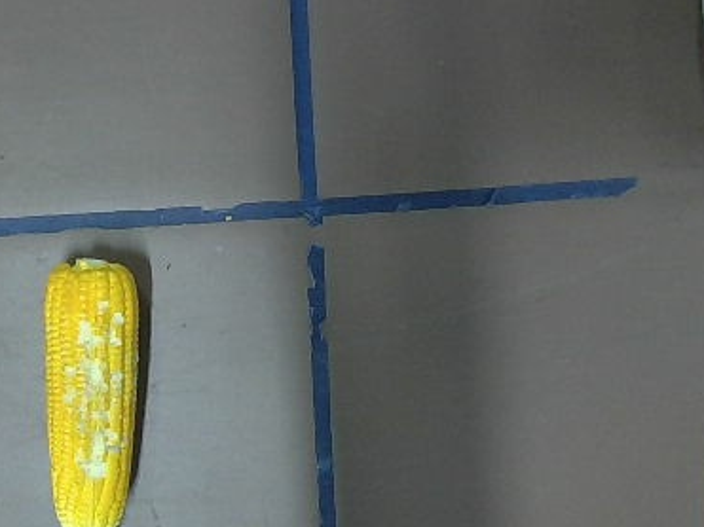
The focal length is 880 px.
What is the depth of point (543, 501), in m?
0.53
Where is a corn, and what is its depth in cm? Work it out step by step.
Position in the image: (90, 294)
Endpoints: (48, 415), (133, 415)
Apparent size = 133 − 48 = 85 px
Actual size ≈ 4.7 cm
Distance = focal length × actual size ÷ apparent size = 880 × 4.7 ÷ 85 = 48.7 cm
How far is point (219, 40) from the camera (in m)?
0.49
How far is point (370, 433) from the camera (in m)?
0.53
